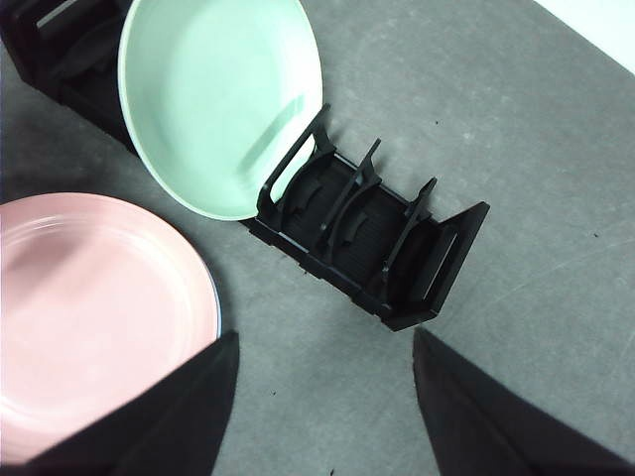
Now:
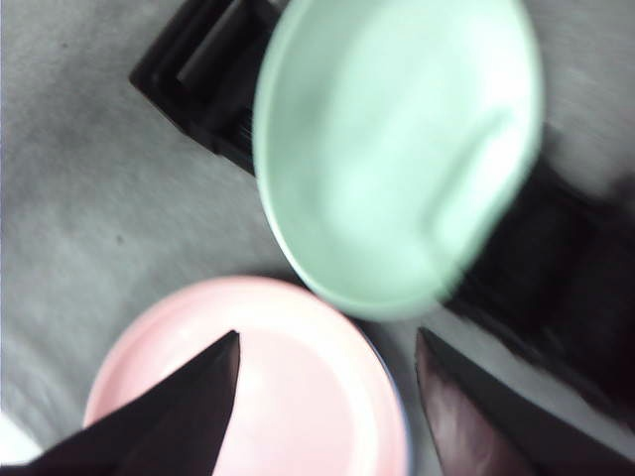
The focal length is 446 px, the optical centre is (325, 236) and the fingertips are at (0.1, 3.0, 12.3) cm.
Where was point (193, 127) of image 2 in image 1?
[41, 73]
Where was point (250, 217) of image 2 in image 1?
[89, 158]
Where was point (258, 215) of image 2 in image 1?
[97, 157]
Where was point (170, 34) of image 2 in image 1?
out of view
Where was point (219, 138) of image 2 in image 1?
[68, 86]
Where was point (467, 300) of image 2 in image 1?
[271, 226]
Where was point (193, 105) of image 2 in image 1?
[46, 52]
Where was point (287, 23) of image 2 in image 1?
out of view
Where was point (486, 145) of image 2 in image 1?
[286, 120]
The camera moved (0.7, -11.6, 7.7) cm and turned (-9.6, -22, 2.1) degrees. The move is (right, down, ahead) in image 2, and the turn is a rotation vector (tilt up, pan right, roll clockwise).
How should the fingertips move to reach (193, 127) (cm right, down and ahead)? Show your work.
Same point in image 1: (41, 73)
Lens distortion: small
With the camera's turn undone = (41, 73) rotated by (9.6, 22, -2.1) degrees = (225, 21)
Parallax in y = 21 − 127 = -106 px
Pixels from centre = 21 − 236 = -215 px
Depth = (focal length × move down − pixels from centre × move ahead) ÷ parallax = (446 × (-11.6) − (-215) × 7.7) ÷ (-106) = (-5173.6 − (-1655.5)) ÷ (-106) = -3518.1 ÷ (-106) = 33.2 cm
Right of the camera = (x − centre x) × depth ÷ focal length = (193 − 325) × 33.2 ÷ 446 = -9.8 cm
Down from the camera = (y − centre y) × depth ÷ focal length = (127 − 236) × 33.2 ÷ 446 = -8.1 cm
Offset = (right, down, depth) − fingertips = (-9.8, -8.1, 33.2) − (0.1, 3.0, 12.3) = (-9.9, -11.1, 20.9) cm
Would closing now pinch that exact spot? no
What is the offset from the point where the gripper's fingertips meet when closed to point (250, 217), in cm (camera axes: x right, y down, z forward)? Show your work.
Same point in image 1: (89, 158)
Lens distortion: small
With the camera's turn undone = (89, 158) rotated by (9.6, 22, -2.1) degrees = (271, 96)
Parallax in y = 96 − 217 = -121 px
Pixels from centre = 96 − 236 = -140 px
Depth = (focal length × move down − pixels from centre × move ahead) ÷ parallax = (446 × (-11.6) − (-140) × 7.7) ÷ (-121) = (-5173.6 − (-1078)) ÷ (-121) = -4095.6 ÷ (-121) = 33.8 cm
Right of the camera = (x − centre x) × depth ÷ focal length = (250 − 325) × 33.8 ÷ 446 = -5.7 cm
Down from the camera = (y − centre y) × depth ÷ focal length = (217 − 236) × 33.8 ÷ 446 = -1.4 cm
Offset = (right, down, depth) − fingertips = (-5.7, -1.4, 33.8) − (0.1, 3.0, 12.3) = (-5.8, -4.4, 21.5) cm
Would closing now pinch that exact spot? no
